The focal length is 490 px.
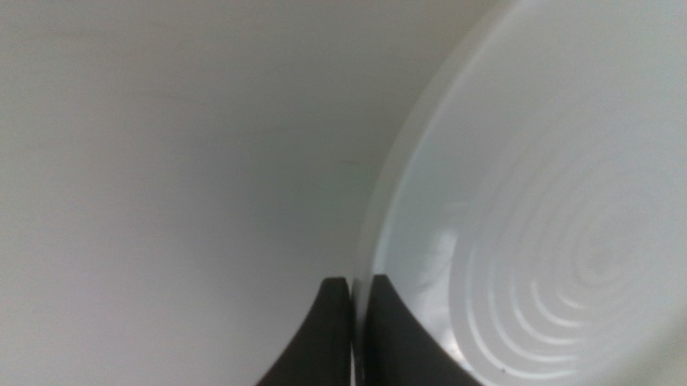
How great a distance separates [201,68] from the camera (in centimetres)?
11.6

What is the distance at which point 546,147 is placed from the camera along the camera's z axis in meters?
0.129

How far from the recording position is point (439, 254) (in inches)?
5.27

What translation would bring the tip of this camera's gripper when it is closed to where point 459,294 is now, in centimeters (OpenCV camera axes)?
(2.9, -0.2, 2.0)

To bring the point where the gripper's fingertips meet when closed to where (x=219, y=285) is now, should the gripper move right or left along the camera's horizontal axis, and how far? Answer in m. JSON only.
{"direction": "left", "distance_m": 0.039}

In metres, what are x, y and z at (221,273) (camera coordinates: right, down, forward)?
(-0.034, 0.023, 0.138)

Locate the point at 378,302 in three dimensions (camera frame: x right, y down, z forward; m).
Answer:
(0.008, 0.024, 0.105)

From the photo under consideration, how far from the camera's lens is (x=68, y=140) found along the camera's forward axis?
0.117m

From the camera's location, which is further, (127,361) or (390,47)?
(127,361)

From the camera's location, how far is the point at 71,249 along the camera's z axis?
0.128 metres

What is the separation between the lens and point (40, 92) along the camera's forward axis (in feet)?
0.367

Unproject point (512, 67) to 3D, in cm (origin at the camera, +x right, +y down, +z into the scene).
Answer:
(4.2, -3.1, 12.0)

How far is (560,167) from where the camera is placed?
133 mm

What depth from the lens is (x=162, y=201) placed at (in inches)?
5.01

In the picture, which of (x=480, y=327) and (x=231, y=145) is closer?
(x=231, y=145)

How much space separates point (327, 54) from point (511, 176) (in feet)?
0.190

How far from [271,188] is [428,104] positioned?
47 mm

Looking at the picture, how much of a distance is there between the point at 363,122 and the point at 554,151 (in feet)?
0.169

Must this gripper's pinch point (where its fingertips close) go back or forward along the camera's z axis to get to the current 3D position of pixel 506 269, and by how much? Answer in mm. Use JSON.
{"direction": "forward", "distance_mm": 21}

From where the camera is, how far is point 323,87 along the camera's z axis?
123mm

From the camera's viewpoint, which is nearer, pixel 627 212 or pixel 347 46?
pixel 347 46

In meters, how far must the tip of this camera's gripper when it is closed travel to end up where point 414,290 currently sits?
0.023

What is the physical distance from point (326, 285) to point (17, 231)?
80 millimetres

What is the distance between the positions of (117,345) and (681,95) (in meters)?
0.171
